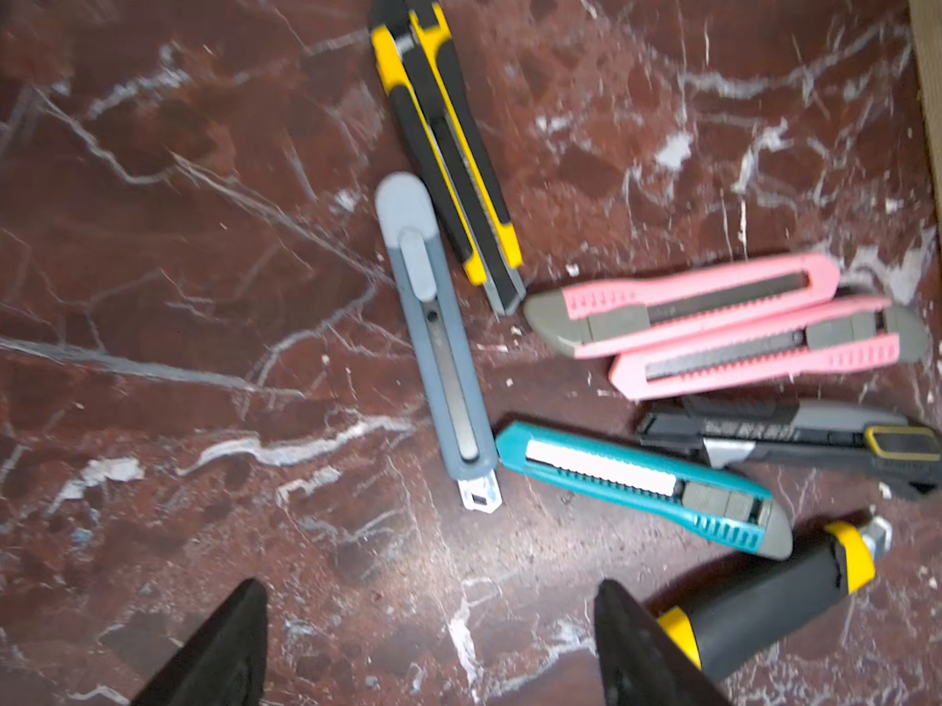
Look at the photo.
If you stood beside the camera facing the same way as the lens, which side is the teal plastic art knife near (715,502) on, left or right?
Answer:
right
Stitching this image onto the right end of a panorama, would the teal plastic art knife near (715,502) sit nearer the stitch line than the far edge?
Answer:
no
